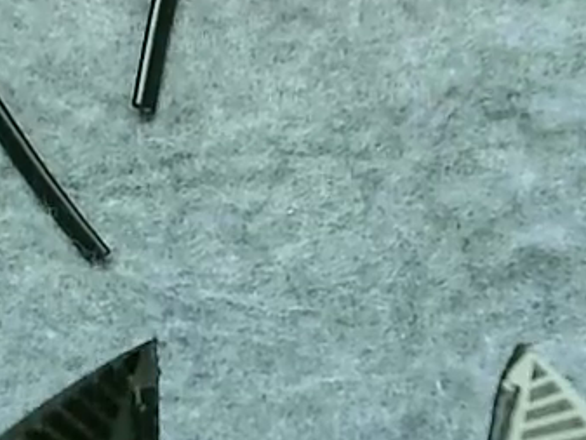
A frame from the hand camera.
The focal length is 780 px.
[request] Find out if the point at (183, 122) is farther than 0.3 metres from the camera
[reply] no
